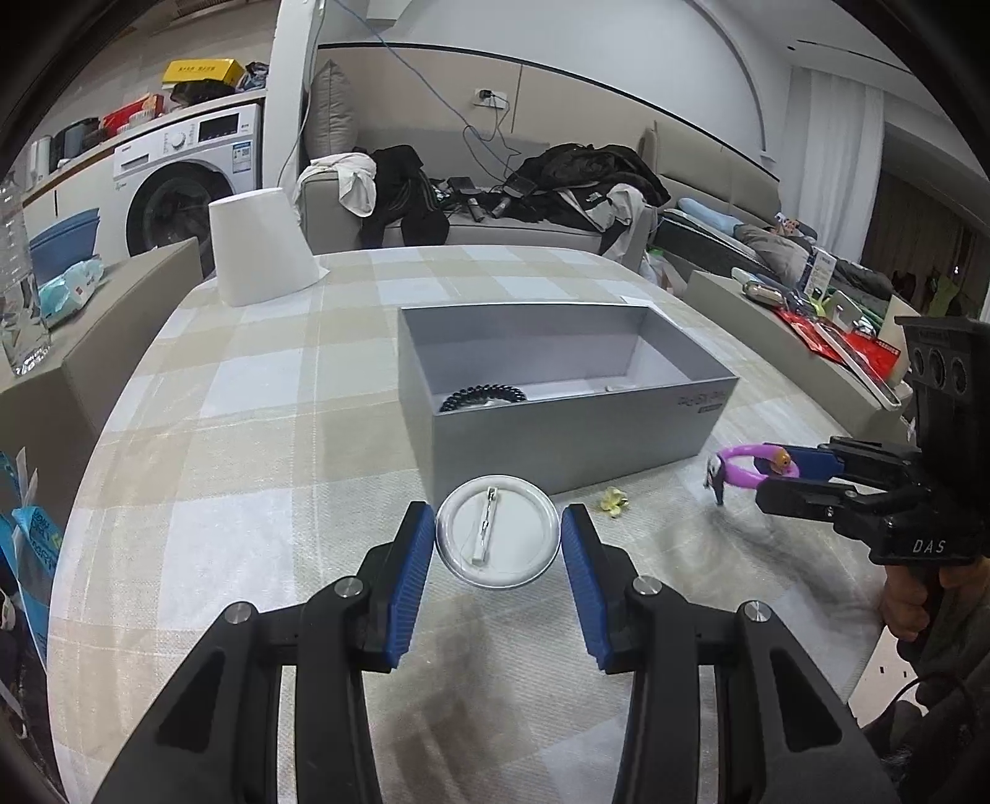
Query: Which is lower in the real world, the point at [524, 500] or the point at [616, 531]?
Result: the point at [616, 531]
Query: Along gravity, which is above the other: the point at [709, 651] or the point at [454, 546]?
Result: the point at [709, 651]
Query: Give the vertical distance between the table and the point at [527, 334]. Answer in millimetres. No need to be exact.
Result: 42 mm
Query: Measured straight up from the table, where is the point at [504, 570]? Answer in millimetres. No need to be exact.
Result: 41 mm
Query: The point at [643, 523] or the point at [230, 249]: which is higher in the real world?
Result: the point at [230, 249]
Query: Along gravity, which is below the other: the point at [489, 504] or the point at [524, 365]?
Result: the point at [524, 365]
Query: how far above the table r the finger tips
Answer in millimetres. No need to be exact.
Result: 39 mm
